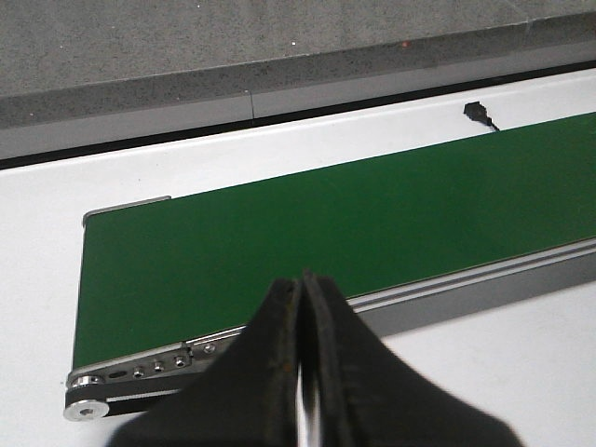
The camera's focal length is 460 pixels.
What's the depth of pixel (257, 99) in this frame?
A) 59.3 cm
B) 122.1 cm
A)
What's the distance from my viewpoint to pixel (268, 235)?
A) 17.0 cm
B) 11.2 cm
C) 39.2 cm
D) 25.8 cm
C)
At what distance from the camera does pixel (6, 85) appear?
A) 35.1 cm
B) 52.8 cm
B)
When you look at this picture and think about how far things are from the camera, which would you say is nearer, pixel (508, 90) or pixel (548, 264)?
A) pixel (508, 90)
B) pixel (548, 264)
B)
